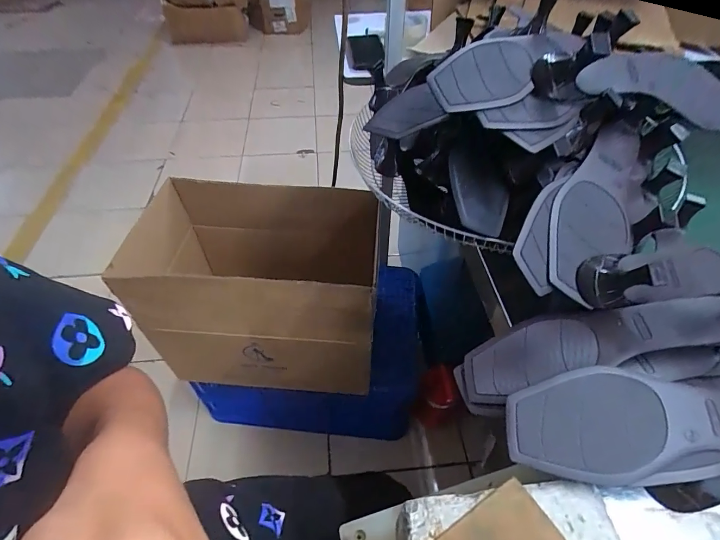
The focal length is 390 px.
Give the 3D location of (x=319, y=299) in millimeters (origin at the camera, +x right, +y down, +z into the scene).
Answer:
(-68, 49, 652)

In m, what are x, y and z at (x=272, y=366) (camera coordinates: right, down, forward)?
(-0.185, 0.204, 0.812)

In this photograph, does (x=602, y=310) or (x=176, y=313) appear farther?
(x=176, y=313)

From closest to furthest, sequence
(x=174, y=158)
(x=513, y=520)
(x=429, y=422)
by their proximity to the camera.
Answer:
1. (x=513, y=520)
2. (x=429, y=422)
3. (x=174, y=158)

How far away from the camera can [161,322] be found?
0.717 m

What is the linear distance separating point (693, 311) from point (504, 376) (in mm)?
163

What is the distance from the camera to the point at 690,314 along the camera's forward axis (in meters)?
0.323

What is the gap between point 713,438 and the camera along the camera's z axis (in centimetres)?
28.8

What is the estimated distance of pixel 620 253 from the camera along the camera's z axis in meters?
0.364

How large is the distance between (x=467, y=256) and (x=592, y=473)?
0.569 meters

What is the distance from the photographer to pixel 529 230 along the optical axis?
1.211 ft

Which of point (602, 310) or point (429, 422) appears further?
point (429, 422)

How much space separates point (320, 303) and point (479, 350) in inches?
13.28

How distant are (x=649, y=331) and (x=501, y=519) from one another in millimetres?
198

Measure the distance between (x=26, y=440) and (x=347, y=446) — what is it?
0.973m

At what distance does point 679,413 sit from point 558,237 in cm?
16.8

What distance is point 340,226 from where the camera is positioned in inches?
34.92

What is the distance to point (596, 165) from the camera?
1.282ft

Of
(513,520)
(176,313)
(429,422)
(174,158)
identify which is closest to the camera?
(513,520)

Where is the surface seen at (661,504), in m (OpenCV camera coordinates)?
(0.243, 0.190, 0.312)

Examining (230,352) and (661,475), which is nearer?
(661,475)

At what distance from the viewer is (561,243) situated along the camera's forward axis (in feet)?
1.205

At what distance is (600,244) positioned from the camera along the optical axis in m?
0.367
